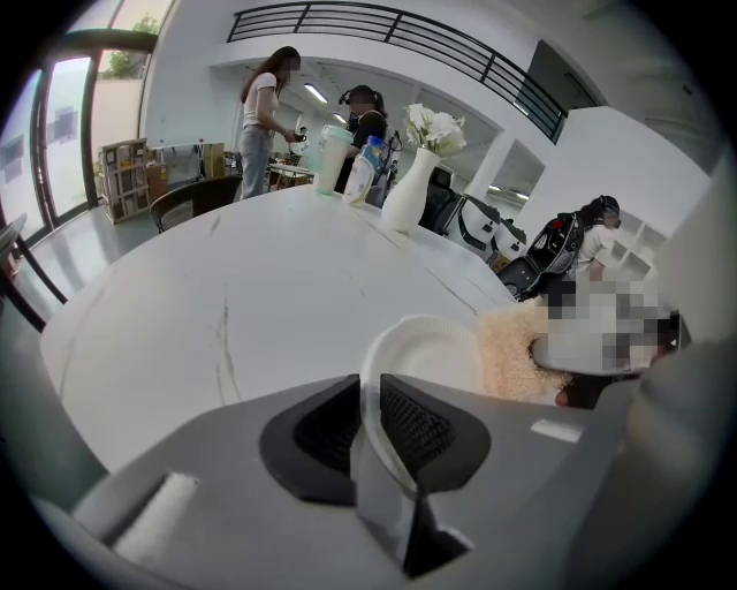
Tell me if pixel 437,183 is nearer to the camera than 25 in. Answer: no
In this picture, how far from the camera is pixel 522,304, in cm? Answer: approximately 12.1 cm
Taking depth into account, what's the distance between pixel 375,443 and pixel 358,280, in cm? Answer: approximately 15.8 cm
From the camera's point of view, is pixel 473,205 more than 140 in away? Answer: no
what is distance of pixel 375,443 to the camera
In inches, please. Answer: approximately 3.7 in
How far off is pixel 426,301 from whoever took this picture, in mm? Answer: approximately 222 mm
